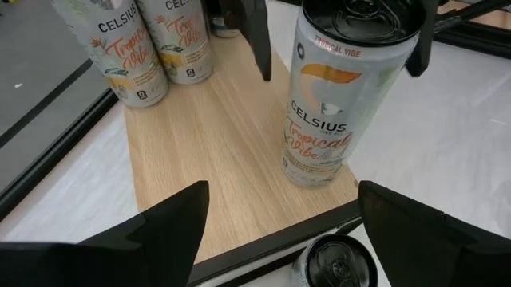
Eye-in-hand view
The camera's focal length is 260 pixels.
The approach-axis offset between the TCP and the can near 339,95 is 2.8 centimetres.
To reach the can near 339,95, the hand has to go right.
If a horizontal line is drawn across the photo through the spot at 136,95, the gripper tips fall below it.
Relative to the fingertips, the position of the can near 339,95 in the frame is higher.
